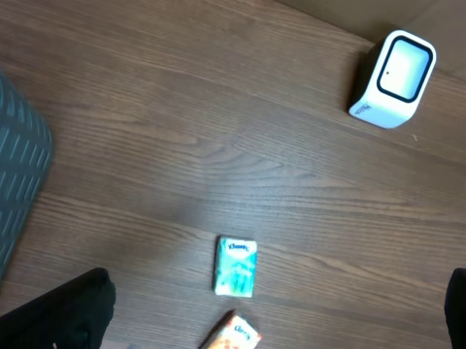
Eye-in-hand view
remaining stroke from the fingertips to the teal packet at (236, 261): 255 mm.
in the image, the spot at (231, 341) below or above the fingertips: Below.
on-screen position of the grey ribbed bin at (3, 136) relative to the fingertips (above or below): Above.
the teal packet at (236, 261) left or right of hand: Left.
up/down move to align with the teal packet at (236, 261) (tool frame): Down by 214 mm.
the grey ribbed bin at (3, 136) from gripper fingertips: 266 mm.
